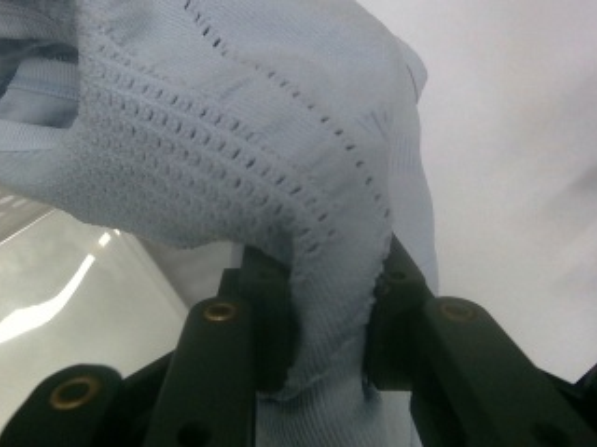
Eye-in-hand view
Which is at less depth: pixel x=547, y=328 or the cloth at x=254, y=140? Answer: cloth at x=254, y=140
Which is at less depth: pixel x=221, y=114 or pixel x=508, y=34? Answer: pixel x=221, y=114
Which is at less depth: pixel x=443, y=32 or pixel x=379, y=379? Answer: pixel x=379, y=379
Determine the distance from pixel x=221, y=114 to the cloth at x=254, y=140. [cm] Digits only. Answer: 0.8
